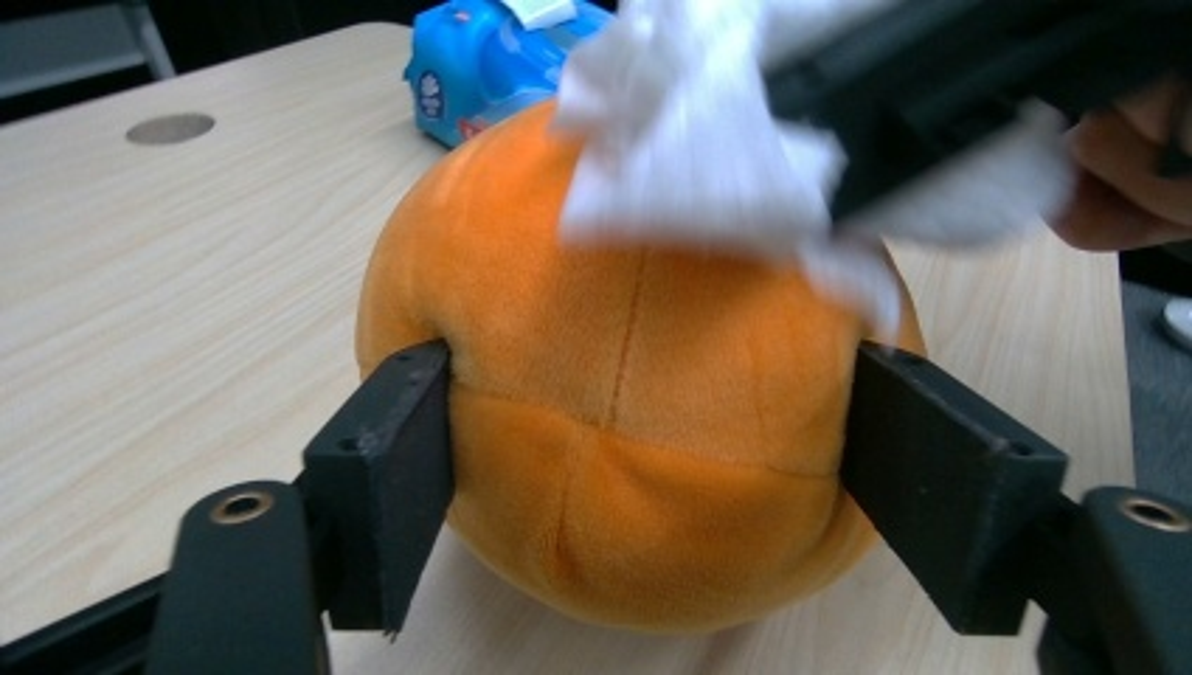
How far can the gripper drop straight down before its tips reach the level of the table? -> The tips are 3 inches up.
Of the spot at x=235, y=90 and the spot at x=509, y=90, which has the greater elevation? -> It's the spot at x=509, y=90.
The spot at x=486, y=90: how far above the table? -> Its height is 2 inches.
